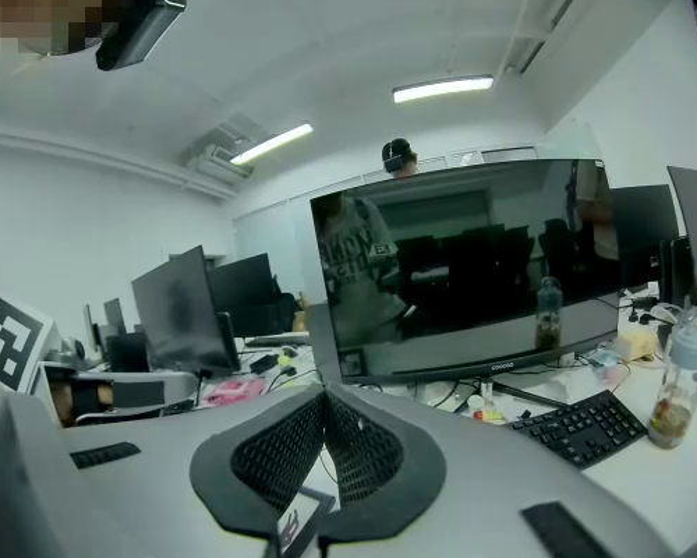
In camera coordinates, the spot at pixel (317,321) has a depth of 54 cm.
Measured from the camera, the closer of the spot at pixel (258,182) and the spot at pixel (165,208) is the spot at pixel (165,208).
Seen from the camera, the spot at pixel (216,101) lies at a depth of 190 cm.
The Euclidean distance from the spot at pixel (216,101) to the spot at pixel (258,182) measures 145 cm.
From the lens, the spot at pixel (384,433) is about 6 cm away.
